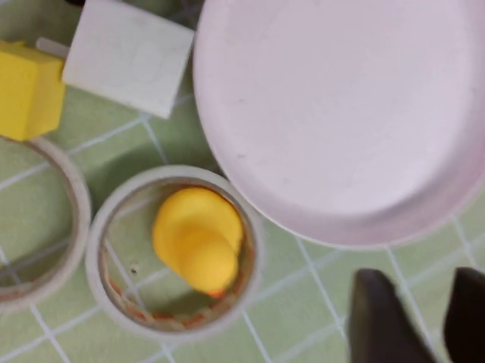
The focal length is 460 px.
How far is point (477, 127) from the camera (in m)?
0.306
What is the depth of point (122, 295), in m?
0.272
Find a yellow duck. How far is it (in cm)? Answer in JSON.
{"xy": [197, 238], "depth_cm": 24.5}
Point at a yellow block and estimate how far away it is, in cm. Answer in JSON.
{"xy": [26, 91], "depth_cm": 21.0}
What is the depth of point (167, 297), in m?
0.278
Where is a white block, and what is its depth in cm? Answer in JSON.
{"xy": [129, 57], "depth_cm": 24.6}
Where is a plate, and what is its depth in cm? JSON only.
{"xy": [340, 113], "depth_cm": 28.8}
